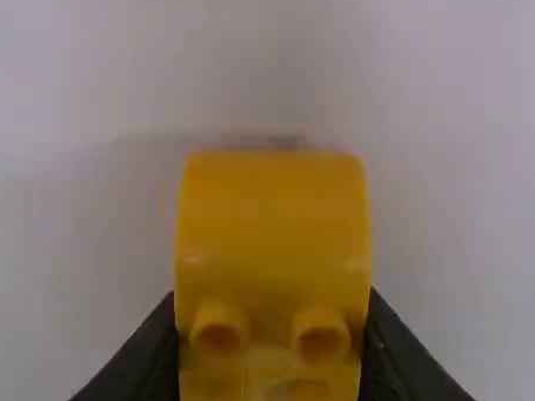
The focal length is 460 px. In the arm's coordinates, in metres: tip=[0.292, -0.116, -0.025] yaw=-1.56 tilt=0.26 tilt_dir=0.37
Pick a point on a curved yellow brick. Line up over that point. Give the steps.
Curved yellow brick: at (273, 213)
Where the gripper would land: (271, 313)
Error right in the image ~ 0.002 m
Error up in the image ~ 0.027 m
Image right, in the arm's axes = (cos(yaw), sin(yaw)) = (cos(-1.56), sin(-1.56)) = (0.011, -1.000)
Image up, in the arm's axes = (-sin(yaw), cos(yaw)) = (1.000, 0.011)
Move = error right * image right + error up * image up = 0.002 * (0.011, -1.000) + 0.027 * (1.000, 0.011) = (0.027, -0.002) m
Target = tip + move = (0.292, -0.116) + (0.027, -0.002) = (0.319, -0.118) m
Length of the move = sqrt(0.027**2 + (-0.002)**2) = 0.027 m
Lined up to begin with (within 0.02 m)? 0.027 >= 0.02, so no
